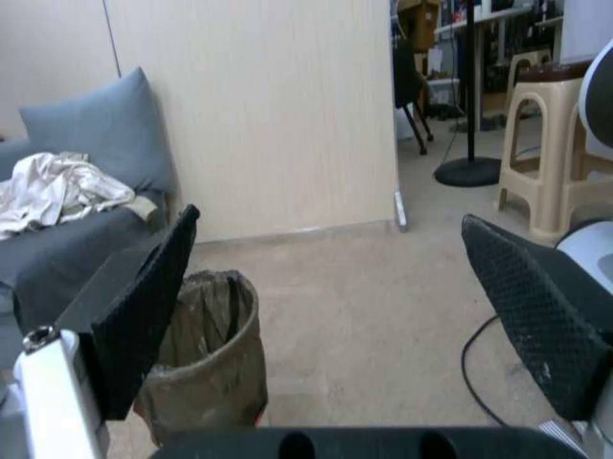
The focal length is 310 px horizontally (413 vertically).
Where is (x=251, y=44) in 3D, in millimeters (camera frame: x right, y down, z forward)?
(-248, -623, 1390)

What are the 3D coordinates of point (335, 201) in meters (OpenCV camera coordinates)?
(0.140, -0.103, 1.520)

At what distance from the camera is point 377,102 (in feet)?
4.53

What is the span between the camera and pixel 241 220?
63.51 inches

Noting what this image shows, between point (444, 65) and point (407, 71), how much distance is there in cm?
243.0

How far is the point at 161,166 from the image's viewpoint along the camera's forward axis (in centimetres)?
150.1

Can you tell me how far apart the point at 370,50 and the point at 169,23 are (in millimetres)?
915

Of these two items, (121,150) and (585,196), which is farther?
(121,150)

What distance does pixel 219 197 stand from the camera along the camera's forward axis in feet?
5.24

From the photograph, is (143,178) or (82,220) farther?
(143,178)

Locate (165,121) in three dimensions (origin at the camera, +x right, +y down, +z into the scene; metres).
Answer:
(-0.695, -0.403, 1.531)

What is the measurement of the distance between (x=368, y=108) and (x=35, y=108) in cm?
154.8

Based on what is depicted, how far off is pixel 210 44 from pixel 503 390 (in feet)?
4.76

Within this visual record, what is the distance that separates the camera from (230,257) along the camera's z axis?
58.09 inches

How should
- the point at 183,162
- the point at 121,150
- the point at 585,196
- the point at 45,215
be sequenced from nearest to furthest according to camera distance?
1. the point at 585,196
2. the point at 45,215
3. the point at 121,150
4. the point at 183,162

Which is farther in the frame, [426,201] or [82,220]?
[426,201]

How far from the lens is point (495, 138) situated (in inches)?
98.53

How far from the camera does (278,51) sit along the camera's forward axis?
1.38 m

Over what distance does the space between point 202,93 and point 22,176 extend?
0.77 m

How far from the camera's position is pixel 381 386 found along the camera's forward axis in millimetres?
724

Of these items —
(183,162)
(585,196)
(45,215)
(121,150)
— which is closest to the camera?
(585,196)

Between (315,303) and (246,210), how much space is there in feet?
2.26

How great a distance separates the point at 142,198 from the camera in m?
1.42
